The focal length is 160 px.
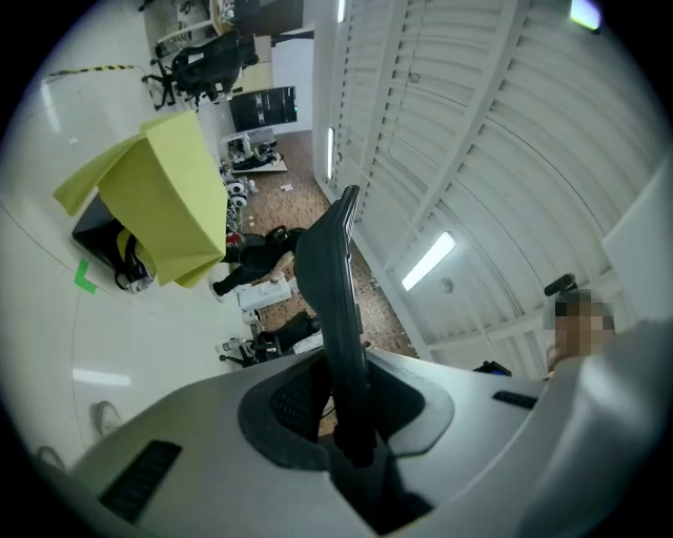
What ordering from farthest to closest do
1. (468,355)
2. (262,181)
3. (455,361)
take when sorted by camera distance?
(262,181) → (455,361) → (468,355)

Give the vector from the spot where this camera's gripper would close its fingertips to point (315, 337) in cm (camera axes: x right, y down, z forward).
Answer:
(-28.3, 83.0, 183.2)

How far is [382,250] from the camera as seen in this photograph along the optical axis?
3273 mm

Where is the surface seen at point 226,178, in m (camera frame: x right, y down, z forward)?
(-2.701, -2.228, 3.113)

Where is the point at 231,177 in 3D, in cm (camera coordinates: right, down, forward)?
(-294.9, -258.4, 361.1)

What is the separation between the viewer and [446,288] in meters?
1.559

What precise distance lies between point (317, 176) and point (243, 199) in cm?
226.7

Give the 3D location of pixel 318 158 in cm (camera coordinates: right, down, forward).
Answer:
(-53.9, -309.9, 389.4)

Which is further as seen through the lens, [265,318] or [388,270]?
[388,270]

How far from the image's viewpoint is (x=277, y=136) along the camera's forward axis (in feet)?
20.041

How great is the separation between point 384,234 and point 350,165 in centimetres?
176.6

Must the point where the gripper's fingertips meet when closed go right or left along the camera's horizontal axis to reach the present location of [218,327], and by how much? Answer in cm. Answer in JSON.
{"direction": "left", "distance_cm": 128.9}

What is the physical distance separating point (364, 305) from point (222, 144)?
550.7 centimetres

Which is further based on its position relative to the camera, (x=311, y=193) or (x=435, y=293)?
(x=311, y=193)

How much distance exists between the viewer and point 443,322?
7.208 ft

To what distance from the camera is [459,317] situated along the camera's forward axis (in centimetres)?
187.8

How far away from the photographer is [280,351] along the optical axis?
1448 millimetres

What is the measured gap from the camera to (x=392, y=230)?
2.742m

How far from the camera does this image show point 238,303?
2.214 m

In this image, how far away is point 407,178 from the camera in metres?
1.985

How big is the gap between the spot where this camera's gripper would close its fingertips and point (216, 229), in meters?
0.818

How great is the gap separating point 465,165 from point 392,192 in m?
1.272

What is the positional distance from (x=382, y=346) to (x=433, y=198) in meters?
2.288

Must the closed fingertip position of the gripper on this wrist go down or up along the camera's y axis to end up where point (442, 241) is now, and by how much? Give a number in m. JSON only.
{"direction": "up", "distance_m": 0.333}

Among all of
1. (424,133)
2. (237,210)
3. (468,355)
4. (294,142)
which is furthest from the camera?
(294,142)

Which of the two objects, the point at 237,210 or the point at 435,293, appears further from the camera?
the point at 237,210

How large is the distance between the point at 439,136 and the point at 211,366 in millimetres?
3233
